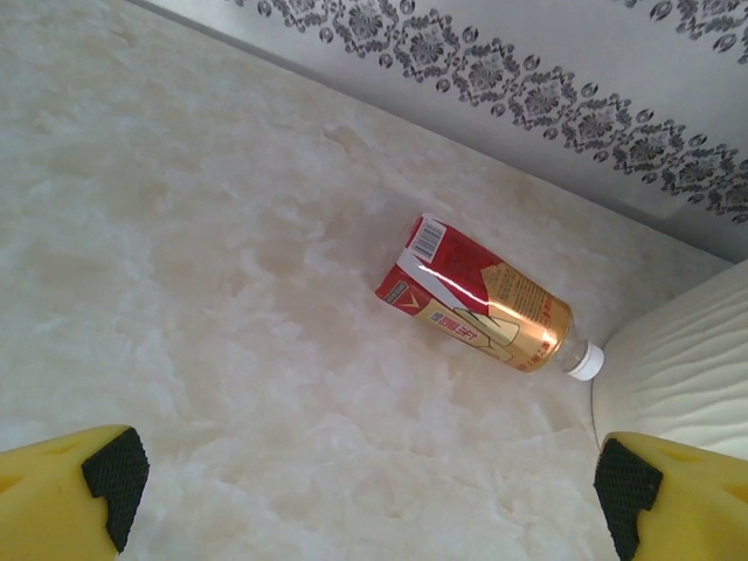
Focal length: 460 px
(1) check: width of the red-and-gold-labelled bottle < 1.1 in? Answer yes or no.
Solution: no
